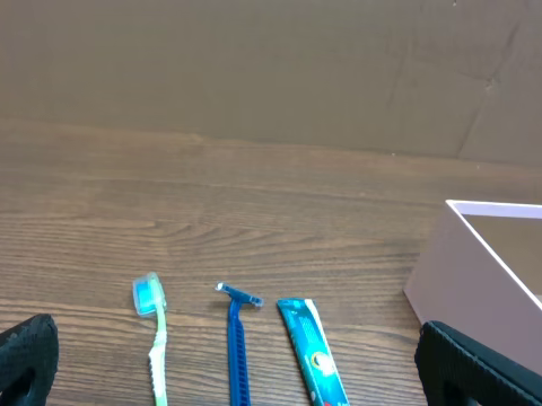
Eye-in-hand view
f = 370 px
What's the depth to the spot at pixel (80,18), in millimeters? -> approx. 494 mm
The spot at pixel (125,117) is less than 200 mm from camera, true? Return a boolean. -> false
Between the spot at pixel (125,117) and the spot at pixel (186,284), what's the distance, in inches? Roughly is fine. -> approx. 14 in
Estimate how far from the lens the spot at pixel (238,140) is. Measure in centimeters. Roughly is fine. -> approx. 60 cm
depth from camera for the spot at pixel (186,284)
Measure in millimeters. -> approx. 323 mm
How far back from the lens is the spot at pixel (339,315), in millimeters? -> approx. 322 mm
